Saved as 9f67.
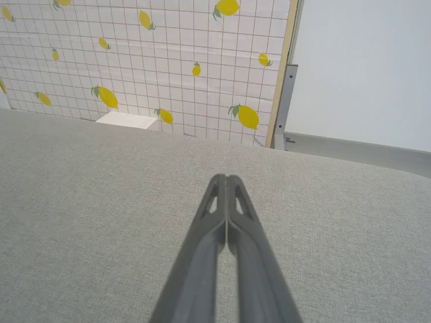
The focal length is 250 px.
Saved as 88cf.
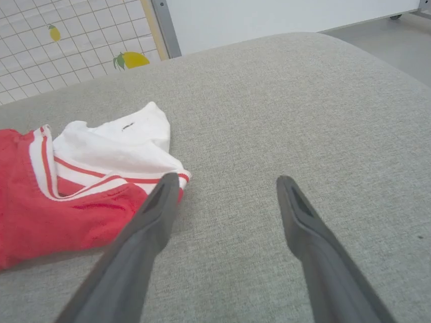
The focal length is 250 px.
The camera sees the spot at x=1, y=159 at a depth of 20.7 cm.
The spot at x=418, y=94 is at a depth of 24.8 cm.
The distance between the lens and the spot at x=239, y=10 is 97.3 cm.
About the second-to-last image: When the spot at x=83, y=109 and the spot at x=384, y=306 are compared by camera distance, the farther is the spot at x=83, y=109.
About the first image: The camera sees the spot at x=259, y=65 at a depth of 81.9 cm.
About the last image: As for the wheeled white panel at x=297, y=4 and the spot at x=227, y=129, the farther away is the wheeled white panel at x=297, y=4.
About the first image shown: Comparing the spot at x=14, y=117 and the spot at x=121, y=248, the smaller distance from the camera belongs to the spot at x=121, y=248.
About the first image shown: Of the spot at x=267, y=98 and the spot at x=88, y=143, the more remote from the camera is the spot at x=267, y=98.
